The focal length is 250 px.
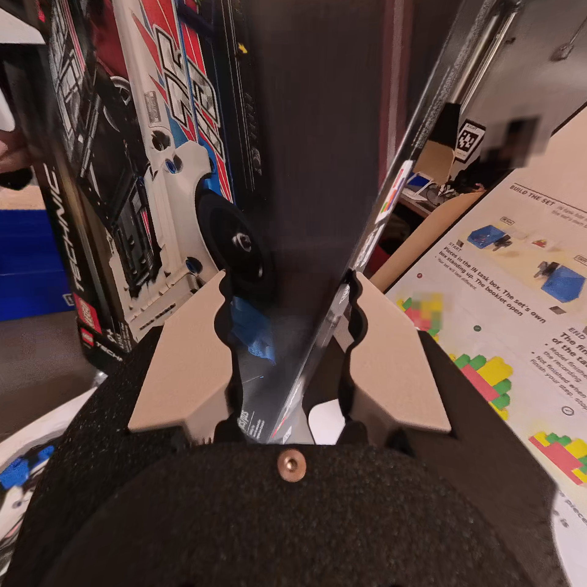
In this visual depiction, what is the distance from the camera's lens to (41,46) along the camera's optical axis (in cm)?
14.0

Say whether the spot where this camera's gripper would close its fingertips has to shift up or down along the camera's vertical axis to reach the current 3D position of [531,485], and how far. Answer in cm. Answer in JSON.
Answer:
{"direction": "down", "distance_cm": 5.4}

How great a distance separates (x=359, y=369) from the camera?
0.075 metres

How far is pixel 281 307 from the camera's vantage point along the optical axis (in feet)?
0.471

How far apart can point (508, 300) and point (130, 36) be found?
33.8cm

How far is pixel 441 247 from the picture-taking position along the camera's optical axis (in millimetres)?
298

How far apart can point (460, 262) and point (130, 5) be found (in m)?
0.326

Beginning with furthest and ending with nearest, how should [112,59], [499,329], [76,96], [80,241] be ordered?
[499,329] → [80,241] → [76,96] → [112,59]

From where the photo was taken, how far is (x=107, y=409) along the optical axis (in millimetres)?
64

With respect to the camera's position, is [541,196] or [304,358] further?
[541,196]

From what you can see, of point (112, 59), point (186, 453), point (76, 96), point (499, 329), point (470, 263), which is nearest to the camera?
point (186, 453)

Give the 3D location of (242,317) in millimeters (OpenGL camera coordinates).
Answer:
(-33, -15, -159)

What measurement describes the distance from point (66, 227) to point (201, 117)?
17.4 cm

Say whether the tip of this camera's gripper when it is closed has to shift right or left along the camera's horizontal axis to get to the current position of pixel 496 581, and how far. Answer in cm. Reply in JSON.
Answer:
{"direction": "right", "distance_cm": 3.1}

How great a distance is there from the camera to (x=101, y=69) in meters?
0.129

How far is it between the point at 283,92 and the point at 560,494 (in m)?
0.335

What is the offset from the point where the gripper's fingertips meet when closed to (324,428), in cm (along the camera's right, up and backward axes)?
(5.0, -23.2, -24.5)

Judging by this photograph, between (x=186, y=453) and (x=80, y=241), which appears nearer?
(x=186, y=453)

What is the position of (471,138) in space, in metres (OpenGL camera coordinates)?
(1.718, 1.493, -2.380)

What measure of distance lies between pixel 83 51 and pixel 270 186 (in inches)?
4.88

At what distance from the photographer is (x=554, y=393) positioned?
0.206 m

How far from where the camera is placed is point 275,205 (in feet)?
0.412

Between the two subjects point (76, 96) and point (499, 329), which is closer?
point (76, 96)

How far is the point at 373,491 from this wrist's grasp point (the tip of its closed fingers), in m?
0.119

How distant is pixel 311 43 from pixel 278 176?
5.1 cm

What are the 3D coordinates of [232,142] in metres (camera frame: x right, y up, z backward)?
(-0.031, 0.077, -0.125)

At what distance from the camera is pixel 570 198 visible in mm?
227
